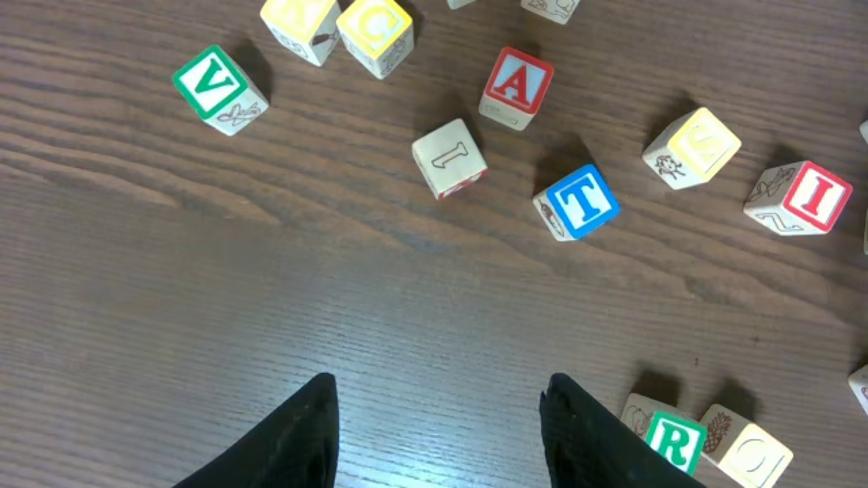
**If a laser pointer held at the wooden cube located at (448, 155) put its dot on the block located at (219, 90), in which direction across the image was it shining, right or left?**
left

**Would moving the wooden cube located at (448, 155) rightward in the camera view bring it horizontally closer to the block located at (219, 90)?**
no

